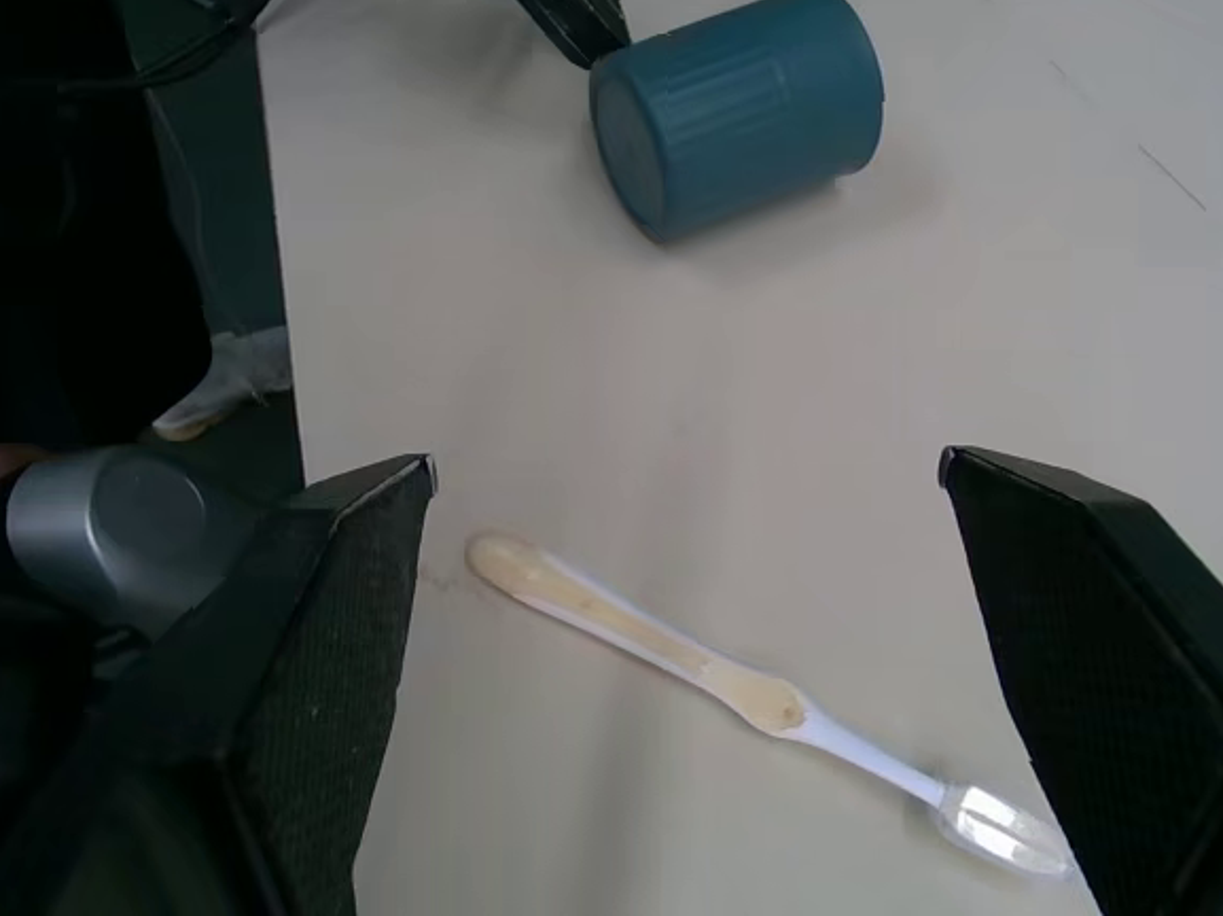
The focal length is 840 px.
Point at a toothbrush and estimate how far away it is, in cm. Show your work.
Position in the image: (711, 675)
Endpoints: (758, 729), (784, 681)
Span in pixels = sqrt((784 - 758)^2 + (729 - 681)^2) = 55 px
Actual span ≈ 1.6 cm
Distance from the camera = focal length * actual span / span in pixels = 840 * 1.6 / 55 = 24.4 cm
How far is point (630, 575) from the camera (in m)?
0.265
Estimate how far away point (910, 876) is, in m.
0.217
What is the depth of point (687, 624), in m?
0.257
